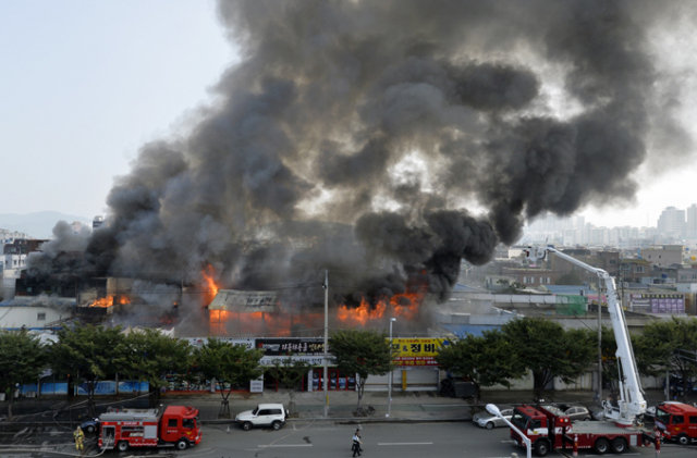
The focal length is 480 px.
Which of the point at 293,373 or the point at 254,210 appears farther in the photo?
the point at 254,210

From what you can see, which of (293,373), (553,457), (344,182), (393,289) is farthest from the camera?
(344,182)

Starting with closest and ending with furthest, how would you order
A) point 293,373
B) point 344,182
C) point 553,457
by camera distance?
point 553,457 → point 293,373 → point 344,182

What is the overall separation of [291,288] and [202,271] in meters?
8.21

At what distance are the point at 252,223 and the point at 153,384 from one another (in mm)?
26361

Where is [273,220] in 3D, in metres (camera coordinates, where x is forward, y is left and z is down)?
(47.16, 7.34, -0.86)

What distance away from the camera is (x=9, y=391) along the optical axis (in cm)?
2217

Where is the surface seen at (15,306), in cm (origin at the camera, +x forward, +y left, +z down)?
(3847, 2671, 621)

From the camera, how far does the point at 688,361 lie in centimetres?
2527

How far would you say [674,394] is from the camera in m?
27.3

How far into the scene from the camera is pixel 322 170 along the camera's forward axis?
47.3 meters

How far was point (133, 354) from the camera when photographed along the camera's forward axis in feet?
75.4

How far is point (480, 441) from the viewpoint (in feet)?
66.7

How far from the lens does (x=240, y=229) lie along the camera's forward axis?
1769 inches

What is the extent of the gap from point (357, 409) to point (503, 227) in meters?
25.0

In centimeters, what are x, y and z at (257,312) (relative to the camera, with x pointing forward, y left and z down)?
(3762, 714, 658)

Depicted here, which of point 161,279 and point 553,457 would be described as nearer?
point 553,457

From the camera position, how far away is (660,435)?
1986 centimetres

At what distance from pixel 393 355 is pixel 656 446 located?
467 inches

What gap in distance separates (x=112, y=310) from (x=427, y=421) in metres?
28.2

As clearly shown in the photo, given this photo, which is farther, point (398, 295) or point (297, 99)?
point (297, 99)

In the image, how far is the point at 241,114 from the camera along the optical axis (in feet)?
146

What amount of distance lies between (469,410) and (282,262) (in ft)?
79.8
